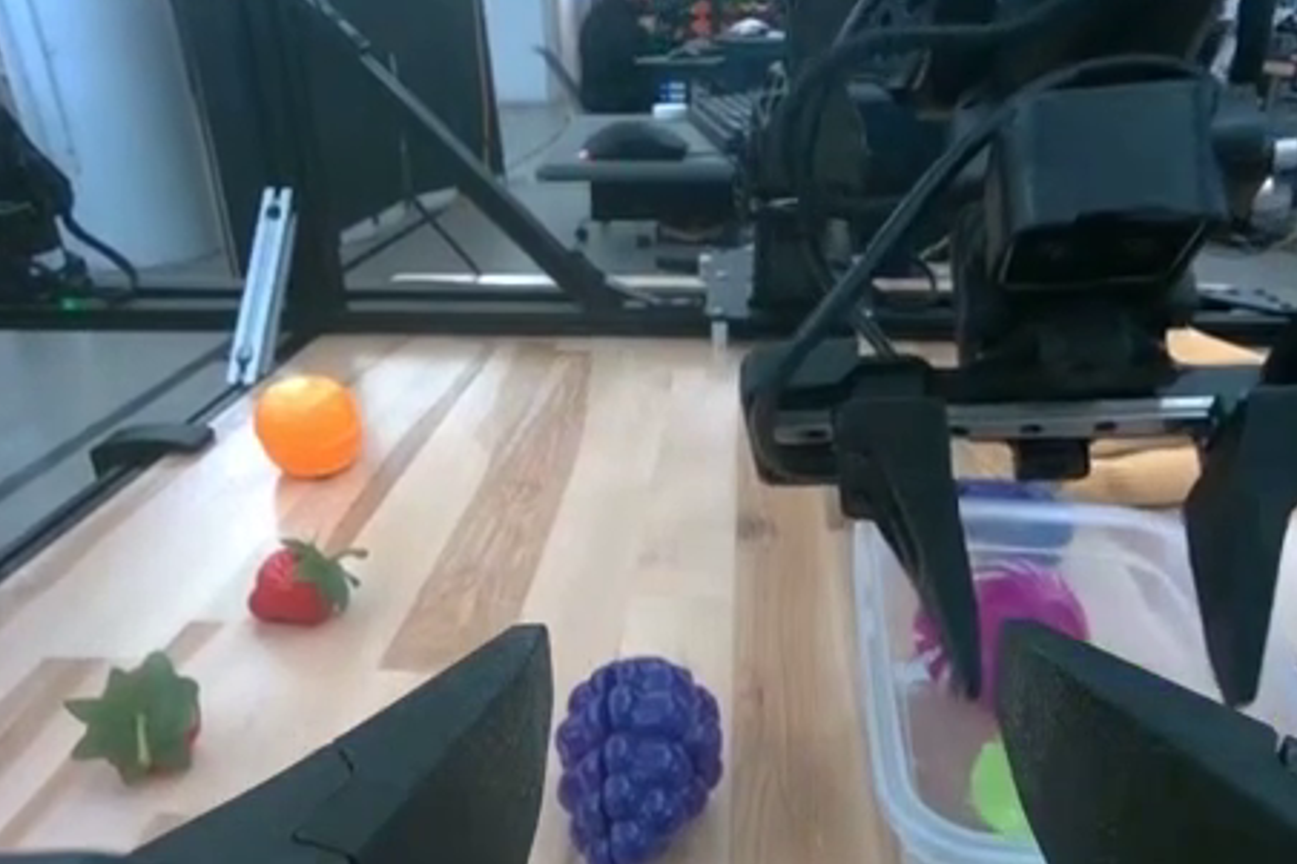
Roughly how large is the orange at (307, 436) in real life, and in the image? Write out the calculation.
True size ≈ 5.2 cm
Opposite edges: (307, 377), (307, 477)
Size in the image = 477 - 377 = 100 px
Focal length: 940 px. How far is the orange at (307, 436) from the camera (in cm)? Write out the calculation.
Depth = focal length * true size / size in the image = 940 * 5.2 / 100 = 48.9 cm
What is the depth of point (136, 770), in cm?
29.3
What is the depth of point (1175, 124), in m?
0.21
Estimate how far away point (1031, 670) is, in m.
0.10
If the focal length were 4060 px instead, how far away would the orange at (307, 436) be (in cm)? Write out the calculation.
Depth = focal length * true size / size in the image = 4060 * 5.2 / 100 = 211.1 cm
